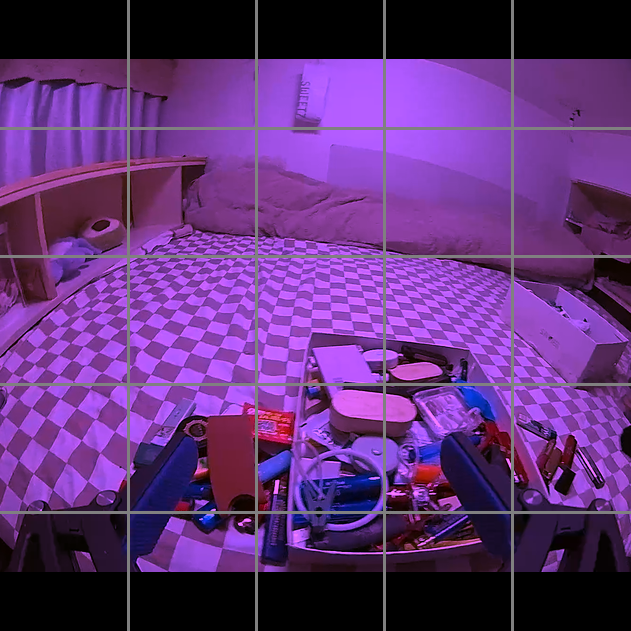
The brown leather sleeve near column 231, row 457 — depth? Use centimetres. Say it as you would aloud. twenty-four centimetres
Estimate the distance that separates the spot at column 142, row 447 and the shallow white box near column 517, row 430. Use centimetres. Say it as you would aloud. forty-three centimetres
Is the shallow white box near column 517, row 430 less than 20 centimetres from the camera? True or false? false
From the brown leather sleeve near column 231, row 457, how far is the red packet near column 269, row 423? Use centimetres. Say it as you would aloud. eight centimetres
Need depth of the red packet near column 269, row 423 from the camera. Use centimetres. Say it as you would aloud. thirty-one centimetres
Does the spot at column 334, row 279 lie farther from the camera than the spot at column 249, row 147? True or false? false
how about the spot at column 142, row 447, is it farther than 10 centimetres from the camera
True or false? true
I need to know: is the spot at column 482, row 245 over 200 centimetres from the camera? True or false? false
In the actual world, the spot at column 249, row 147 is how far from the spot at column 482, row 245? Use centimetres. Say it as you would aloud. one hundred eleven centimetres
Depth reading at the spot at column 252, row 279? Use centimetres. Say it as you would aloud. seventy-one centimetres
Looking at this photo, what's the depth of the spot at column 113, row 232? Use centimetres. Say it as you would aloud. seventy-four centimetres
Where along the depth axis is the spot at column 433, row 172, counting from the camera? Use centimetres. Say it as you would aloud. one hundred twenty-one centimetres
